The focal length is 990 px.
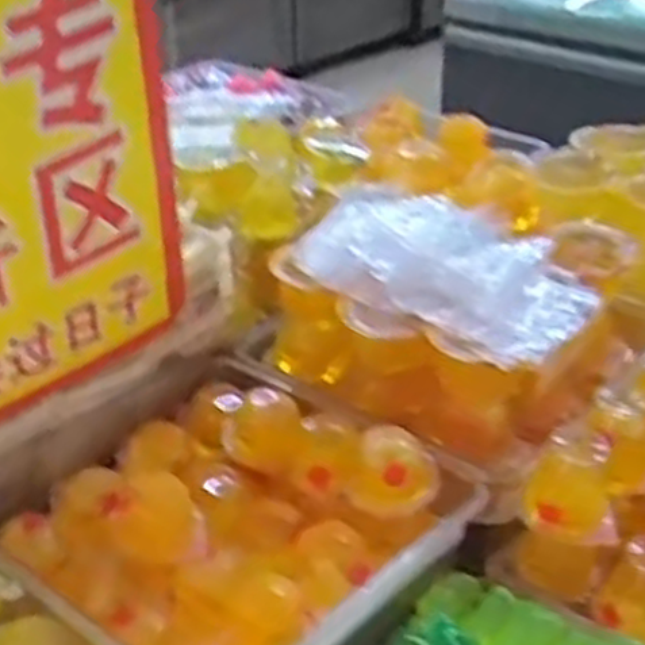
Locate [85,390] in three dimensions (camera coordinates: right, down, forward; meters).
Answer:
(-0.192, 0.055, 0.792)

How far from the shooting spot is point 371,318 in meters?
0.82

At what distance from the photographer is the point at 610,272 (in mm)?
874

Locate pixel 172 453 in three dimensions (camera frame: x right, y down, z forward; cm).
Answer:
(-12.5, 11.0, 82.1)

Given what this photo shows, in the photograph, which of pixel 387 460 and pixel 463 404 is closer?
pixel 387 460

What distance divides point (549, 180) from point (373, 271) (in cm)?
24.5

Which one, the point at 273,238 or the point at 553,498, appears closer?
the point at 553,498

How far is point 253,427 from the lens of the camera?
31.89 inches

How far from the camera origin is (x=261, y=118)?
1.06 metres

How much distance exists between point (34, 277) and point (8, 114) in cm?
12.3

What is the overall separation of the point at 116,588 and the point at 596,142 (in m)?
0.65

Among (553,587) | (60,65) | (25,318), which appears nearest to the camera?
(60,65)

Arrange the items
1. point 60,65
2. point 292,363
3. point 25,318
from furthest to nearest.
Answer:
point 292,363 > point 25,318 > point 60,65

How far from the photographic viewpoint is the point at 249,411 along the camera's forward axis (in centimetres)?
81.8

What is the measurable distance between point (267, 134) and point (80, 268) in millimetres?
408

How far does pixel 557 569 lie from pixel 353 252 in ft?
0.99

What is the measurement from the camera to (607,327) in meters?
0.95

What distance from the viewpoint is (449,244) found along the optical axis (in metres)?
0.81

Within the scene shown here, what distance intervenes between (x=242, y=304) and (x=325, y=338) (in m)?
0.12

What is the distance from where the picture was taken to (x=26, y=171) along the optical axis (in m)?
0.62

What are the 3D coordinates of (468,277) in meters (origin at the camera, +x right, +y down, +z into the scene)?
(0.113, -0.034, 0.790)

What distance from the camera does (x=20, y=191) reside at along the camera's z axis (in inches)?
24.73

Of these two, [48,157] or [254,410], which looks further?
[254,410]
